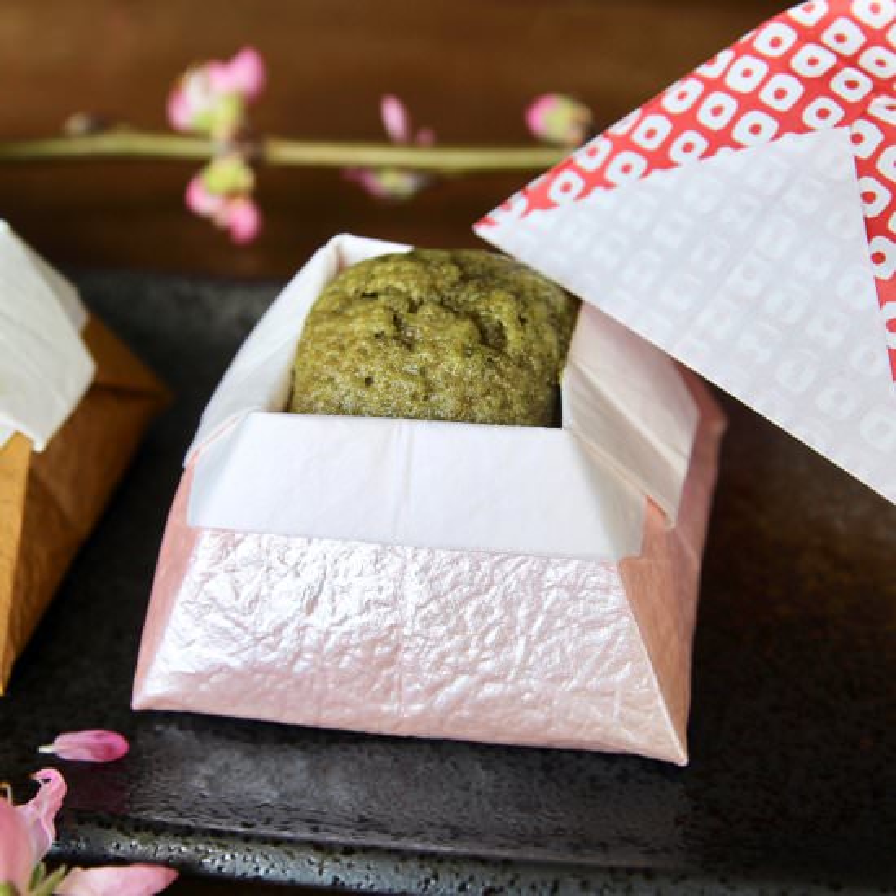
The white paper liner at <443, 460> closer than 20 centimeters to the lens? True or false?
False.
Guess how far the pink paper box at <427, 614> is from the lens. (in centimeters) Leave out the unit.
26.3
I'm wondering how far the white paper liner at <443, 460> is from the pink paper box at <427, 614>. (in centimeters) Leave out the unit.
2.1
